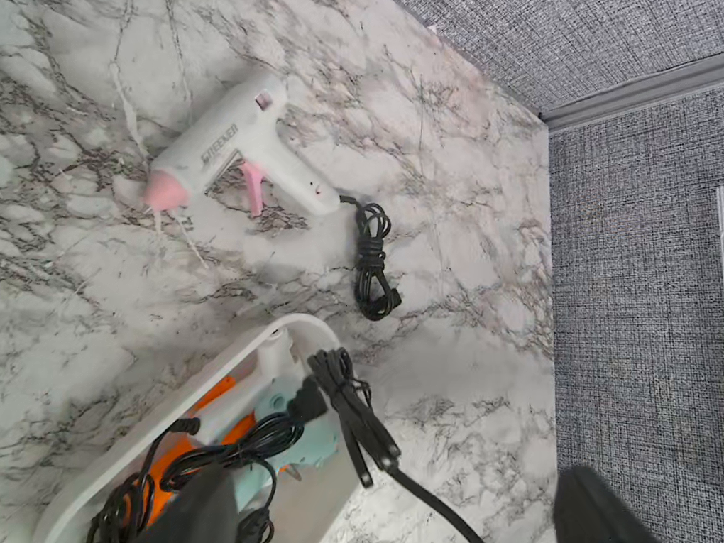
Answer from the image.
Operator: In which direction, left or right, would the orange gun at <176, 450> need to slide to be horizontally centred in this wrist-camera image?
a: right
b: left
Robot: a
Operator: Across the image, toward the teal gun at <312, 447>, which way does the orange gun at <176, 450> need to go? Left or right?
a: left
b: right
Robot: b
